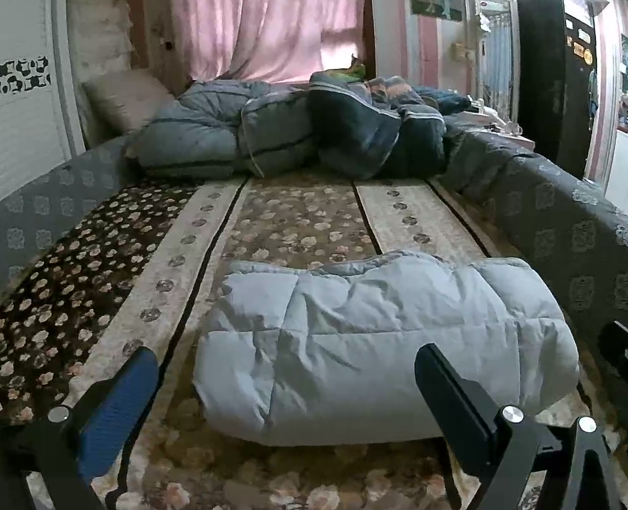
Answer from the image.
**Question:** How far is the surface at (77, 313) from me, looking through this camera?
**Answer:** ~56.2 cm.

**Question:** depth check: the surface at (207, 263) vs the surface at (364, 41), which is farther
**Answer:** The surface at (364, 41).

**Question:** Check whether the distance from the camera to the surface at (283, 11) exceeds 67 cm. Answer yes or no.
**Answer:** Yes.

**Question:** which is deeper the surface at (368, 28) or the surface at (264, 426)
**Answer:** The surface at (368, 28).

**Question:** please estimate depth for the surface at (421, 376)
**Answer:** ~11.0 cm.

**Question:** Distance from the surface at (207, 263) to the surface at (283, 11)?
**Answer:** ~182.5 cm.

